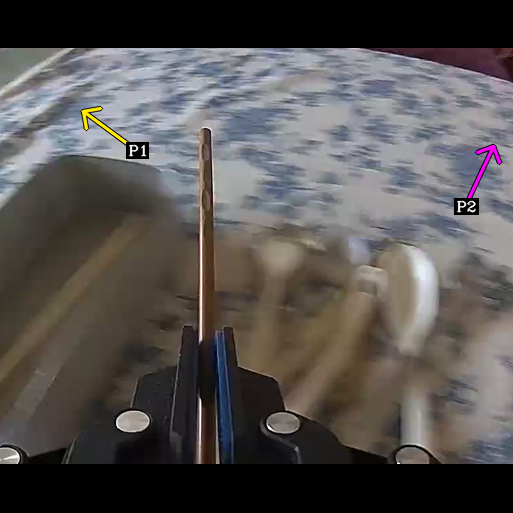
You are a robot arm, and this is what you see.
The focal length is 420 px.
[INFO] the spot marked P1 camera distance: 460 mm.
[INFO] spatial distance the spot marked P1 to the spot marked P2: 484 mm.
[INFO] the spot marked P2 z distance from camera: 392 mm.
